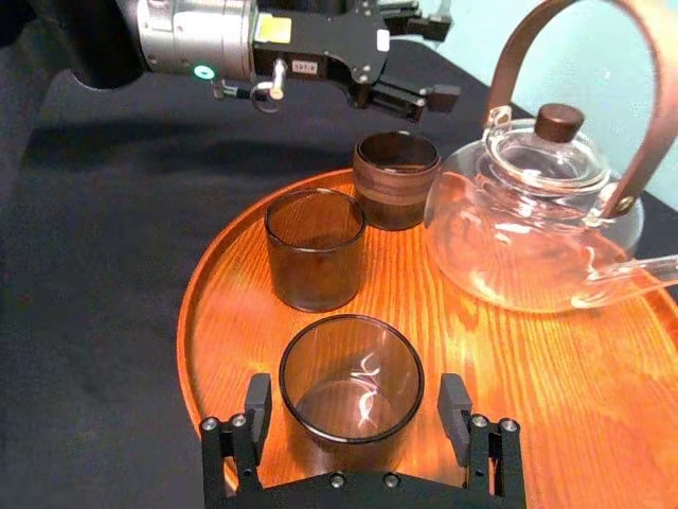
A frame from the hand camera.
Measured from the camera, the spot at <149, 216> sits behind the spot at <516, 243> by 11.1 cm.
Of the spot at <487, 280> and the spot at <636, 439>, the camera is farther from the spot at <487, 280>.
The real-world distance between the spot at <149, 216> and the spot at <498, 275> is approximately 29.6 cm.
Comparing how far the spot at <34, 344> and the spot at <393, 400> are from the camera, the nearer is the spot at <393, 400>.
From the lens, the spot at <498, 275> is about 27.4 cm away.
The actual distance between the spot at <516, 243> and the spot at <393, 400> is close to 12.4 cm.
Between the spot at <636, 439> and the spot at <34, 344>, the distance is 36.8 cm.
